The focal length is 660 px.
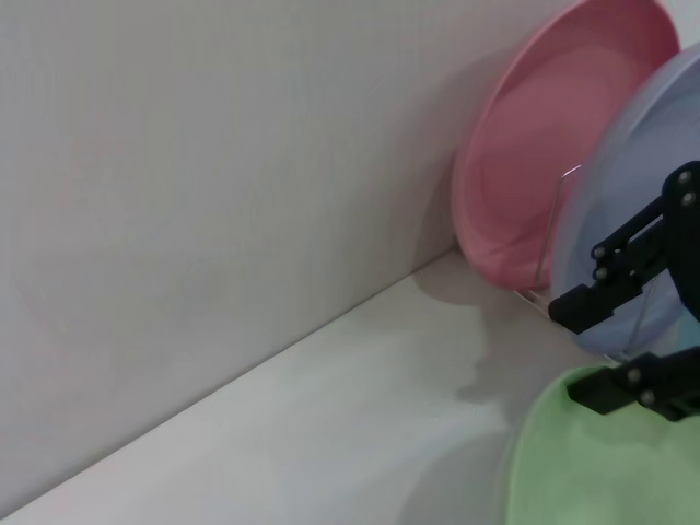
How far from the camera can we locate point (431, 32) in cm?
37.1

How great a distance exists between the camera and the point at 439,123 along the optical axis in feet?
1.381

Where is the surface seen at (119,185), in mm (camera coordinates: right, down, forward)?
(-104, -37, 312)

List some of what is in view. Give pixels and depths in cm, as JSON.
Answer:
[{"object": "pink plate", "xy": [547, 142], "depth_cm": 44.8}, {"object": "lavender plate", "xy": [609, 197], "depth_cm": 36.9}, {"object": "wall", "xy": [219, 164], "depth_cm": 33.9}]

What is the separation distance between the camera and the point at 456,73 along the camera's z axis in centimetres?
40.3

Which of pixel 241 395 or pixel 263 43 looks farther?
pixel 241 395

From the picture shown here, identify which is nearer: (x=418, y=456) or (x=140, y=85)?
(x=140, y=85)

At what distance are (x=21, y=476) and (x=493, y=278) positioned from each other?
314 millimetres

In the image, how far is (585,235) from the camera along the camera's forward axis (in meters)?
0.372

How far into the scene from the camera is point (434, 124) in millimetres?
418

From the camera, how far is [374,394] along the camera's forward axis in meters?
0.433

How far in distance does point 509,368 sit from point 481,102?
17.3 cm

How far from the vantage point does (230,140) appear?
333mm

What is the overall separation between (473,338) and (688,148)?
17.5 centimetres

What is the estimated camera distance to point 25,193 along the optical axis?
0.947 ft

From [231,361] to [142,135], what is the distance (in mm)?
185

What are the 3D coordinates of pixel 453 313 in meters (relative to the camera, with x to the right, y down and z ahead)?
(0.079, 0.034, 0.474)
